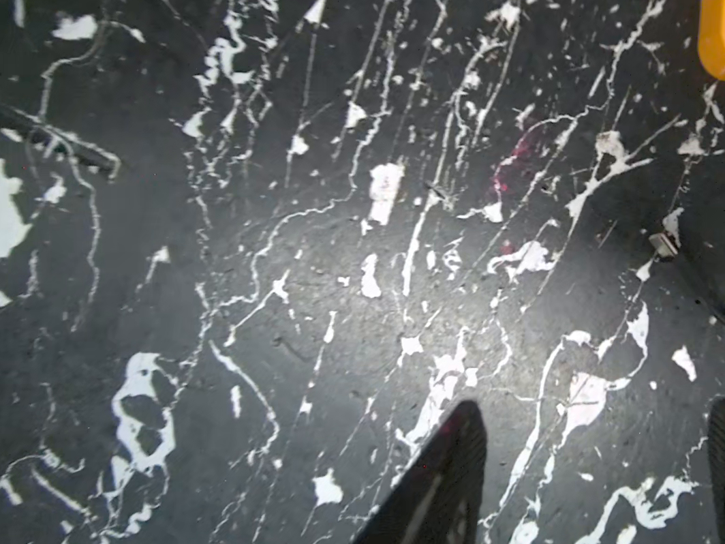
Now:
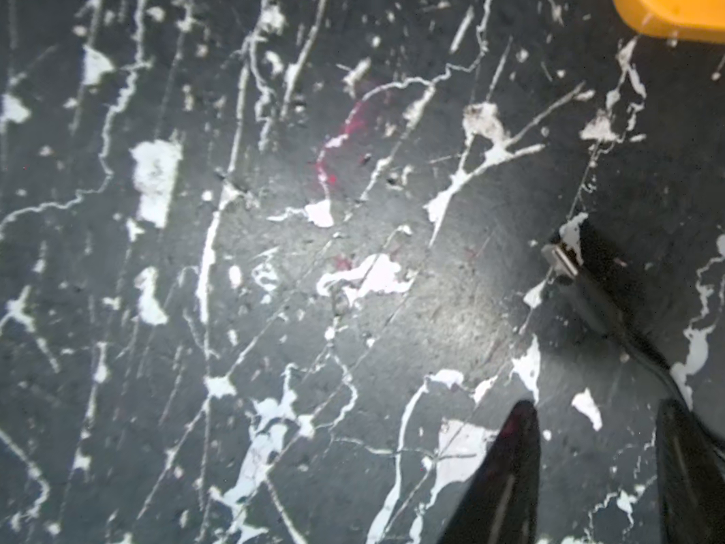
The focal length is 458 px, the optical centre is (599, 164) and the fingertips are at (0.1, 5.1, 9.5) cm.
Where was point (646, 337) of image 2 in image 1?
out of view
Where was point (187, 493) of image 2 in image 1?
[379, 433]
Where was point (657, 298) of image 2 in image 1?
out of view
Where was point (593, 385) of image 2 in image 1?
[689, 343]
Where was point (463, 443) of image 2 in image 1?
[589, 392]
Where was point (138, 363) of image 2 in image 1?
[356, 327]
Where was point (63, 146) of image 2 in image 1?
[326, 169]
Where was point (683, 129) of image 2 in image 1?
out of view
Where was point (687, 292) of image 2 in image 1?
out of view
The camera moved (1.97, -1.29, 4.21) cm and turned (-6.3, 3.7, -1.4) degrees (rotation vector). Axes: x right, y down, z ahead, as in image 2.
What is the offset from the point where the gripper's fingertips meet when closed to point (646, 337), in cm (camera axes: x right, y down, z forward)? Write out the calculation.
In image 1: out of view, so can't triangulate
Depth by eye ≈ 11.2 cm
Right of the camera ≈ 1.2 cm
Down from the camera ≈ 4.0 cm
Offset = (right, down, depth) - fingertips = (1.2, 4.0, 11.2) - (0.1, 5.1, 9.5) = (1.1, -1.1, 1.7) cm
Between the fingers? no
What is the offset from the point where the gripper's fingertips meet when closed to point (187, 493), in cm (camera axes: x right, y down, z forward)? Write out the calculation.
In image 1: (379, 433)
Lens distortion: small
Without the rotation = (379, 433) rotated by (6.3, -3.7, 1.4) degrees = (349, 371)
Disparity in x = 349 - 187 = 162 px
Pixels from centre = 349 - 599 = -250 px
Depth = (focal length · move right - pixels from centre · move ahead) / disparity = (458 · 1.97 - (-250) · 4.21) / 162 = (902.26 - (-1052.5)) / 162 = 1954.76 / 162 = 12.1 cm
Right of the camera ≈ -10.9 cm
Down from the camera ≈ 8.2 cm
Offset = (right, down, depth) - fingertips = (-10.9, 8.2, 12.1) - (0.1, 5.1, 9.5) = (-11.0, 3.1, 2.6) cm
Between the fingers? no
